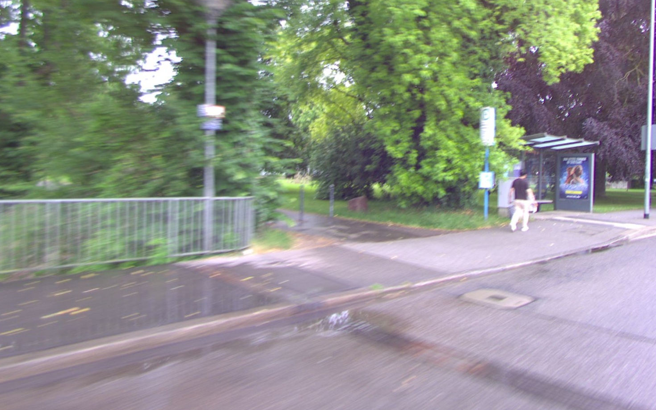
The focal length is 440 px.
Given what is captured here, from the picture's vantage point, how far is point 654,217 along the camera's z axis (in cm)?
1568

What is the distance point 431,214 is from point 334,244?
5266mm

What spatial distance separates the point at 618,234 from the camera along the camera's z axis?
11.4m

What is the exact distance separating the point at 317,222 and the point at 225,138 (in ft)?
16.8

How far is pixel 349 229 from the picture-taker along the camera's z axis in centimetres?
1178

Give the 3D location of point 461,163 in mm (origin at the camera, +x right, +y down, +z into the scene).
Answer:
(4053, -1192, 13162)

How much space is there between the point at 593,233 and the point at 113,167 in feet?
38.3

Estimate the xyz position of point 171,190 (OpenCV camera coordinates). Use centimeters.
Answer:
(-282, -26, 818)

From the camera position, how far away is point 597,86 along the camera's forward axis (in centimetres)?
2633

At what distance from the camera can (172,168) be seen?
8.42m

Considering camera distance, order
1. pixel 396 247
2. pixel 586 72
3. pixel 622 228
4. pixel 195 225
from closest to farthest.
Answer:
pixel 195 225, pixel 396 247, pixel 622 228, pixel 586 72

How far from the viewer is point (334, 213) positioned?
1510 centimetres

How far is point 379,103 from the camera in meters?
15.6

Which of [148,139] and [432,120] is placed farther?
[432,120]

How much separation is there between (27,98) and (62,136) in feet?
5.67

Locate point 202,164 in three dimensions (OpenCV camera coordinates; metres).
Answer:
(-2.21, -0.69, 7.93)

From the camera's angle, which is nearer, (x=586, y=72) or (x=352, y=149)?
(x=352, y=149)

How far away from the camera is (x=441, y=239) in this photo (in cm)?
1040

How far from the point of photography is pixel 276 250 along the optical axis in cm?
833

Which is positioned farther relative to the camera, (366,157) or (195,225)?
(366,157)

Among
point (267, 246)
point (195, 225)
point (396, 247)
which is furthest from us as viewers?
point (396, 247)

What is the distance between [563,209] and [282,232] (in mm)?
13435

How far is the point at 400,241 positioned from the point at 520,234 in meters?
3.54
